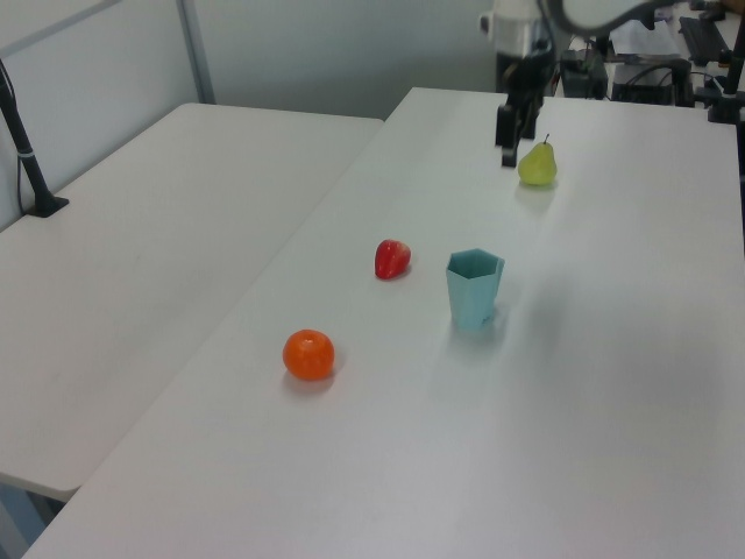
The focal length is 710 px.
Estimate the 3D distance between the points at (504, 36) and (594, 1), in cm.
16.5
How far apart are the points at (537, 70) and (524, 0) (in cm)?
9.9
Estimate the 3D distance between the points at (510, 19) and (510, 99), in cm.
11.3
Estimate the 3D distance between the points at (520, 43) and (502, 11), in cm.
4.8
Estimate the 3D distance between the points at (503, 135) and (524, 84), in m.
0.079
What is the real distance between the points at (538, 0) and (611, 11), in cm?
13.0
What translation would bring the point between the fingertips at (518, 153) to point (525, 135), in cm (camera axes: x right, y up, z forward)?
1.6, 3.2, 2.6
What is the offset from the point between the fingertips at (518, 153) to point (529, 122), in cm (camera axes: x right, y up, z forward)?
1.8, 4.8, 1.0
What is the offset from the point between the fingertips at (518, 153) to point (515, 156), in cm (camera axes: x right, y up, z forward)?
-1.6, -1.4, -5.1
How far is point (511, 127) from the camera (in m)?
0.980
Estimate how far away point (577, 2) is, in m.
0.796
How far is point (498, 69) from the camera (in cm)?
98.6
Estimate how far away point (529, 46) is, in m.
0.932
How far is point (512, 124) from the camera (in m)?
0.977
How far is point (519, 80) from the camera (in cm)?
97.1
